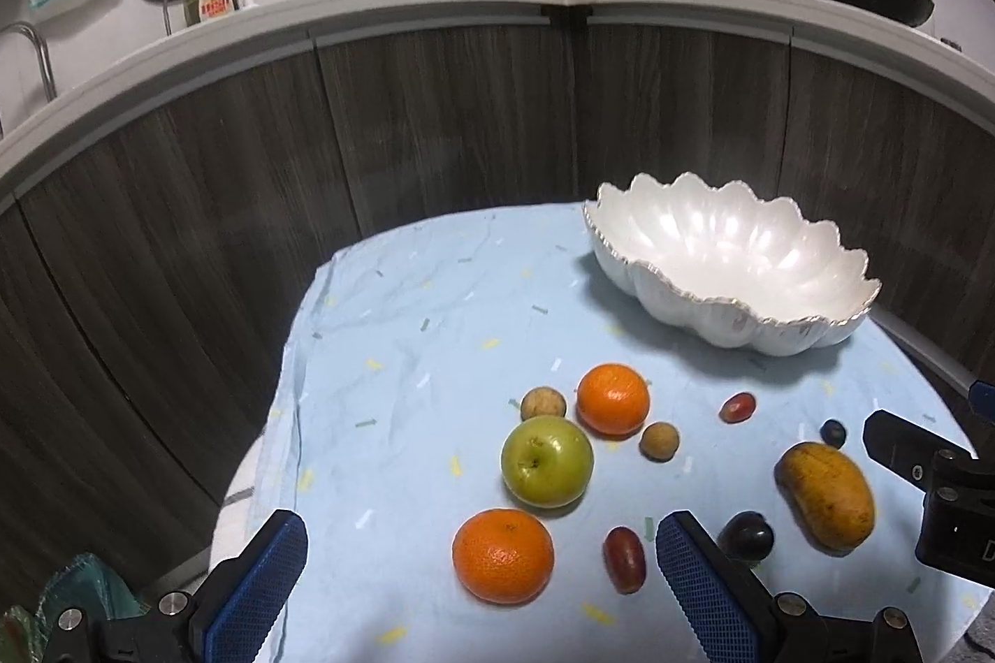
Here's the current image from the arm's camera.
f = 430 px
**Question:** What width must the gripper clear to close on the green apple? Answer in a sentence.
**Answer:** The physical width of the green apple comes out to 48 millimetres.

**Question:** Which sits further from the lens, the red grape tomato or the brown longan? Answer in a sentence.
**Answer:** Between the brown longan and the red grape tomato, the object deeper in the scene is the brown longan.

